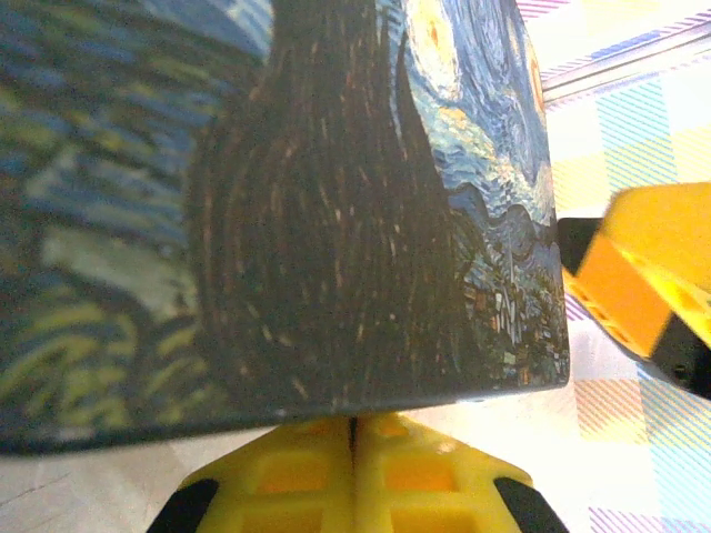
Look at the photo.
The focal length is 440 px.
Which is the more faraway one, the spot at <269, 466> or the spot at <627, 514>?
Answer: the spot at <627, 514>
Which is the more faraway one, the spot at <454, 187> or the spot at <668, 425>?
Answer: the spot at <668, 425>
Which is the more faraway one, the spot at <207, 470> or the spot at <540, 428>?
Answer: the spot at <540, 428>
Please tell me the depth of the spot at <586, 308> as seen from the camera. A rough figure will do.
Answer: roughly 0.20 m
